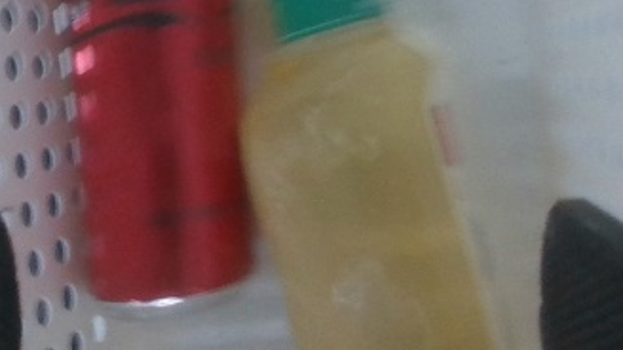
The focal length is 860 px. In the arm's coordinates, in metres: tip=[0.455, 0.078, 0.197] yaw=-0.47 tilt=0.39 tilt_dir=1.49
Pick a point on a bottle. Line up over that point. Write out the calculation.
Bottle: at (340, 162)
Where the gripper would land: (335, 163)
Error right in the picture ~ 0.001 m
Error up in the picture ~ 0.000 m
Picture right, in the arm's axes = (cos(yaw), sin(yaw)) = (cos(-0.47), sin(-0.47)) = (0.892, -0.453)
Picture up, in the arm's axes = (-sin(yaw), cos(yaw)) = (0.453, 0.892)
Move = error right * picture right + error up * picture up = 0.001 * (0.892, -0.453) + 0.000 * (0.453, 0.892) = (0.001, 0.000) m
New position = tip + move = (0.455, 0.078) + (0.001, 0.000) = (0.456, 0.078) m
Length of the move = sqrt(0.001**2 + 0.000**2) = 0.001 m
Lined up before the move (within 0.02 m)? 0.001 < 0.02, so yes
